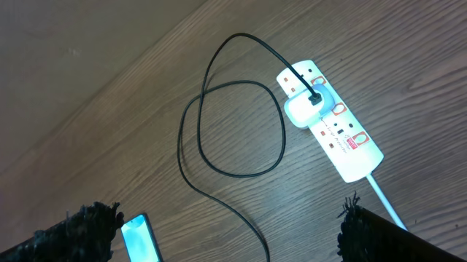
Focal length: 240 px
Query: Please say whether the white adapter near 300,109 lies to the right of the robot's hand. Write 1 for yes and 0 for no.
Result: 1
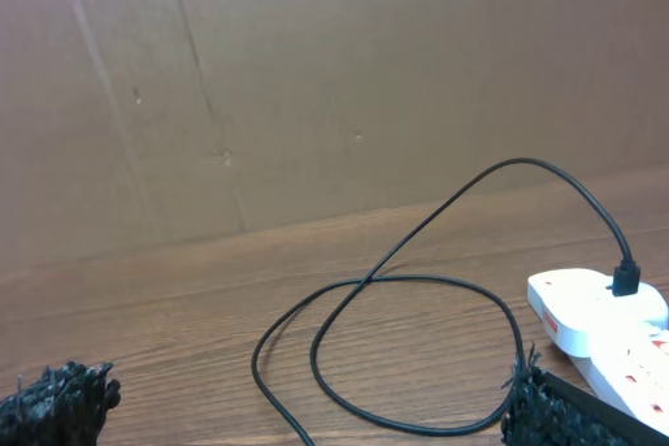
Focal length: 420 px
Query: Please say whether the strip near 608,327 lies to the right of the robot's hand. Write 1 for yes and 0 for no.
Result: 1
